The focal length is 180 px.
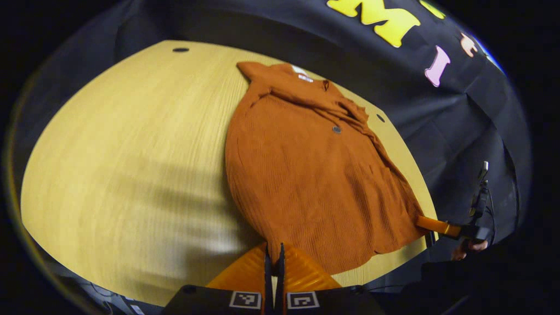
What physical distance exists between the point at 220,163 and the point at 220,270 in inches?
5.23

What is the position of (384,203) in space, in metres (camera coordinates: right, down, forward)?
(0.193, 0.091, 0.270)

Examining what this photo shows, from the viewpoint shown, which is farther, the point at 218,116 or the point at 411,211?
the point at 411,211

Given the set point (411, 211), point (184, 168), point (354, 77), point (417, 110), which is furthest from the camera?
point (417, 110)

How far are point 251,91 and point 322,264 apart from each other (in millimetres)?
334

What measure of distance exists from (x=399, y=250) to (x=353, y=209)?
0.167 meters

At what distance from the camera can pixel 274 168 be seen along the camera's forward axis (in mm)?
225

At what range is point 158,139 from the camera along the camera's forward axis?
177mm

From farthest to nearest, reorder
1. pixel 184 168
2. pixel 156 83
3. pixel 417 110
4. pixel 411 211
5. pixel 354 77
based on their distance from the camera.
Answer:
1. pixel 417 110
2. pixel 354 77
3. pixel 411 211
4. pixel 156 83
5. pixel 184 168

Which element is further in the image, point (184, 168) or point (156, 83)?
point (156, 83)

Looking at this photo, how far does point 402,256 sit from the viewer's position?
23.3cm

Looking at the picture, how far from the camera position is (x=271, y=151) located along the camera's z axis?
0.244 metres

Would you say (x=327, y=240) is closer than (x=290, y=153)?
Yes

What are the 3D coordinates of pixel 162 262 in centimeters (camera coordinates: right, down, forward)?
(-10.5, 10.0, 10.1)

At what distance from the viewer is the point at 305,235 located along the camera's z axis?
18.0cm

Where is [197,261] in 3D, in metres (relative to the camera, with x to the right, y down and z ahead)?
(-0.075, 0.103, 0.118)

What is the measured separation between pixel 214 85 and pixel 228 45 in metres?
0.353

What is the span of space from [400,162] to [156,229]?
0.641 m

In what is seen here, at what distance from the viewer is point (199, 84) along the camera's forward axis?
0.926ft

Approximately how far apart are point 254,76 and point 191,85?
0.139 meters

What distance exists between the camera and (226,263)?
12.8 cm

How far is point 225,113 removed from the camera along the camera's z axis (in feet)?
0.848

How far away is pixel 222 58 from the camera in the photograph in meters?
0.403
